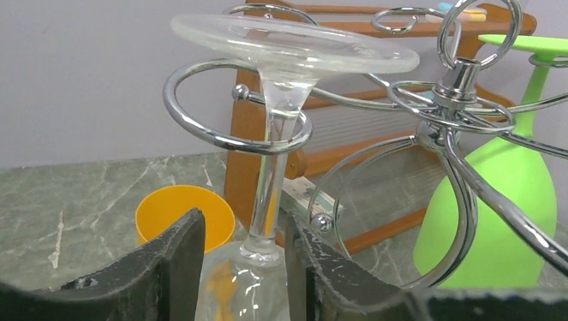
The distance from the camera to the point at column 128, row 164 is 611 millimetres.
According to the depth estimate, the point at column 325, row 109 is 567 millimetres from the camera.
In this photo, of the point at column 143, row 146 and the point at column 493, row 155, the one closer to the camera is the point at column 493, row 155.
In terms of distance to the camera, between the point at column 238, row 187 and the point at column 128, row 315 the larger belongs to the point at column 238, row 187.
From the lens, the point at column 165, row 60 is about 571 millimetres away.
